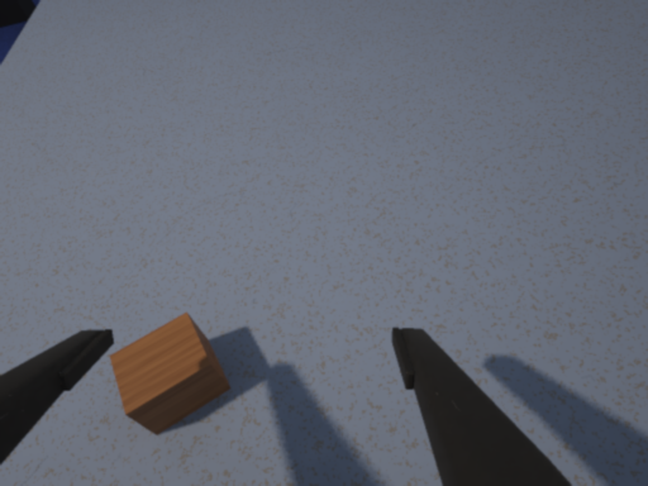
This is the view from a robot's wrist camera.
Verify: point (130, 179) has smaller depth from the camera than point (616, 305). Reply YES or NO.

NO.

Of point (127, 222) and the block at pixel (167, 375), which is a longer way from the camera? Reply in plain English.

Point (127, 222), it's more distant.

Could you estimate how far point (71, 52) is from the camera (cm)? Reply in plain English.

Somewhere near 36.3 centimeters.

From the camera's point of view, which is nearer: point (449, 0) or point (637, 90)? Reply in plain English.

Point (637, 90) is in front.

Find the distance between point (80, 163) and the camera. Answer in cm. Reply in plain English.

It's 25.1 centimeters away.

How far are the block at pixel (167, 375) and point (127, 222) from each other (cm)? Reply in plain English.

Close to 10.7 centimeters.

